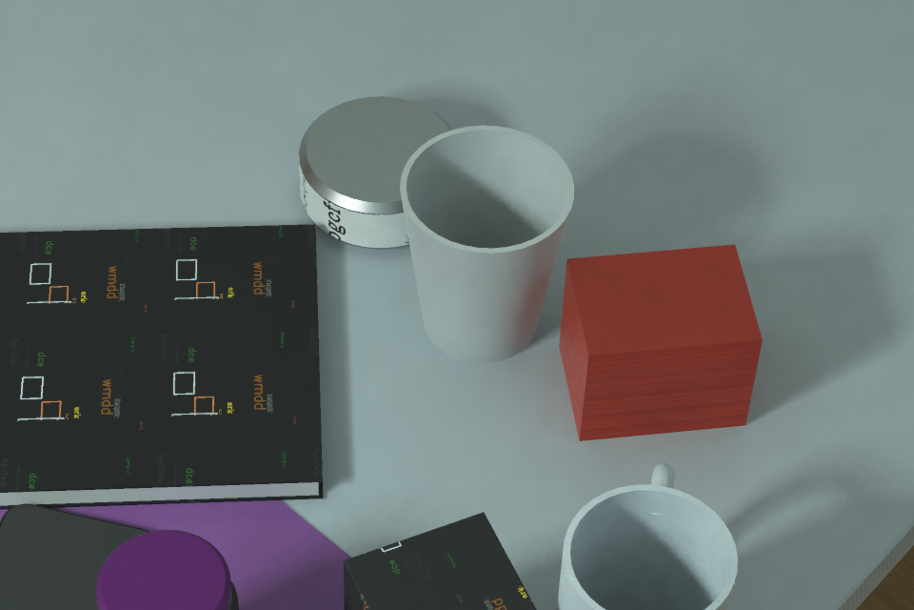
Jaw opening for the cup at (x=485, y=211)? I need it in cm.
Around 7.5 centimeters across.
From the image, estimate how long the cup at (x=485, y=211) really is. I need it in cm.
I'd put the cup at (x=485, y=211) at 11.7 centimeters.
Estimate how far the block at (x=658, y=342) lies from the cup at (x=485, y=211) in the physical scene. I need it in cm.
Estimated: 13.0 centimeters.
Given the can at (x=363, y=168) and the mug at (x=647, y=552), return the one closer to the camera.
The mug sits closer.
